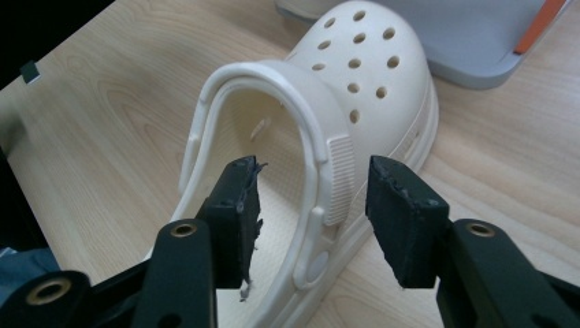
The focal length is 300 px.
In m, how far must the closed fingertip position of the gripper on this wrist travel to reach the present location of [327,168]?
0.009

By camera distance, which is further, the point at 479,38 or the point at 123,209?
the point at 123,209

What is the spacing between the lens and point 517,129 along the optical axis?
0.631 feet

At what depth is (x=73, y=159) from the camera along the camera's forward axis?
294 mm

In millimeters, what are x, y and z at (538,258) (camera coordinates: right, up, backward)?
(132, -51, -157)

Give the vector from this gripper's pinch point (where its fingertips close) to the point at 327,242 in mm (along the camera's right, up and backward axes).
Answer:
(8, -28, -19)

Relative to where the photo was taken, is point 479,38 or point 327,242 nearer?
point 327,242

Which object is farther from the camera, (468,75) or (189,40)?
(189,40)

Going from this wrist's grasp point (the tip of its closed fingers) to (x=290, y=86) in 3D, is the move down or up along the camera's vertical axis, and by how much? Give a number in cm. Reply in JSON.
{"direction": "up", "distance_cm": 3.7}

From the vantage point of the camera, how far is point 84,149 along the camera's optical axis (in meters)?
0.30

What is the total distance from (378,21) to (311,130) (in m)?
0.11

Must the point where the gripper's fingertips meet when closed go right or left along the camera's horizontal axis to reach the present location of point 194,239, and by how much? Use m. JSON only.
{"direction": "left", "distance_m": 0.030}

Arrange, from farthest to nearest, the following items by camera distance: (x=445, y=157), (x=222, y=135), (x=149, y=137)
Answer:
(x=149, y=137)
(x=445, y=157)
(x=222, y=135)

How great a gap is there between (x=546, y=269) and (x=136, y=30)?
0.46m

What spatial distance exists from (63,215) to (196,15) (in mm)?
262

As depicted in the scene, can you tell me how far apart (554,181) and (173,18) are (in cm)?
41.0

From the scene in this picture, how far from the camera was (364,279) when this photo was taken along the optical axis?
174 mm

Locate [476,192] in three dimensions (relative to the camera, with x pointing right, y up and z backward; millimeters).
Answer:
(114, -17, -180)

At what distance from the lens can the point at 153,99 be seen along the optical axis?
1.000 feet

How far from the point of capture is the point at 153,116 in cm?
29.2

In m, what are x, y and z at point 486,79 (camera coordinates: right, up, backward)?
(0.137, 0.058, -0.205)

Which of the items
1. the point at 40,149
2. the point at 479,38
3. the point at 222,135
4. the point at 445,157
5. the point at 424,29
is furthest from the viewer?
the point at 40,149

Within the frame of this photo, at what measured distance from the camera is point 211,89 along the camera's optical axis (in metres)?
0.14

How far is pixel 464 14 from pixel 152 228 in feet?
0.99

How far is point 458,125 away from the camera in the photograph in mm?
205

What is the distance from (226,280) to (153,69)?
0.32 metres

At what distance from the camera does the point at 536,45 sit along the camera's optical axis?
0.718ft
